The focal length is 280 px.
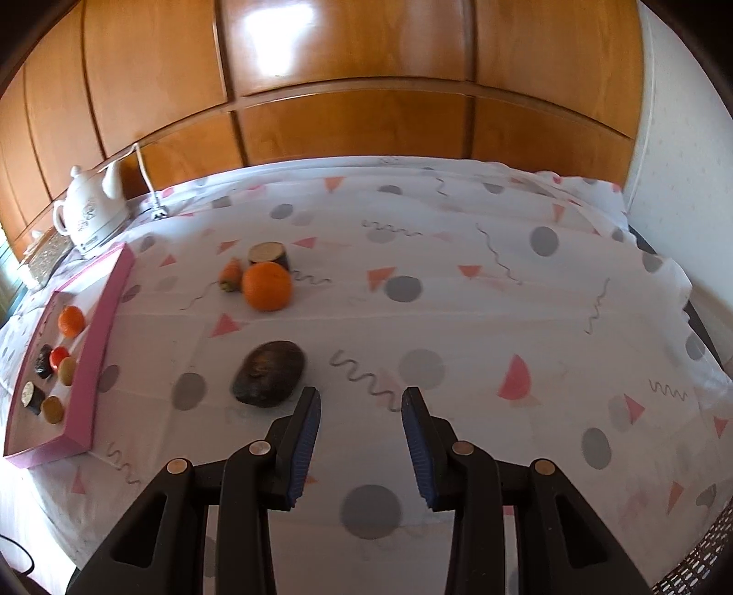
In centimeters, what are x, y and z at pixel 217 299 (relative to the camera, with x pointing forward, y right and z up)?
(23.8, -13.2, 1.9)

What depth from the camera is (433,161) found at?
39.6 centimetres

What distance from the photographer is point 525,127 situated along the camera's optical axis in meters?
0.329

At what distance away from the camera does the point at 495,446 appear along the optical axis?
5.47 inches

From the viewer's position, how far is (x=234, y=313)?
22.4 centimetres

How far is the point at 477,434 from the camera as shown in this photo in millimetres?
145

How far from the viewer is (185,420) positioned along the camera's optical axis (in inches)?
6.15

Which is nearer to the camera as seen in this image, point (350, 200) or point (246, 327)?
point (246, 327)

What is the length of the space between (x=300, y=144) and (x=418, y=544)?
20.50 inches

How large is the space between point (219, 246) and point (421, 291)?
240 mm

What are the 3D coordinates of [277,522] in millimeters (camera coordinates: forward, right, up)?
(116, -43, -107)

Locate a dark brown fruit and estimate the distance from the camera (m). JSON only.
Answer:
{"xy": [269, 373], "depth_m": 0.151}

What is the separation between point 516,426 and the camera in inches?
5.72

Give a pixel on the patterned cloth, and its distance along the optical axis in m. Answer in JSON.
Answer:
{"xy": [458, 321], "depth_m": 0.205}

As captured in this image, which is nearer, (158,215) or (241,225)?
(241,225)

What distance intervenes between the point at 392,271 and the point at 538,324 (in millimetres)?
136

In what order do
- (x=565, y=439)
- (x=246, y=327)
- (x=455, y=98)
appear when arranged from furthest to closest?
(x=455, y=98) > (x=246, y=327) > (x=565, y=439)

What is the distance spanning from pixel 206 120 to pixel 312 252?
37.4 centimetres

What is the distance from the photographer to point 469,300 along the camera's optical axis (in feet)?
0.717
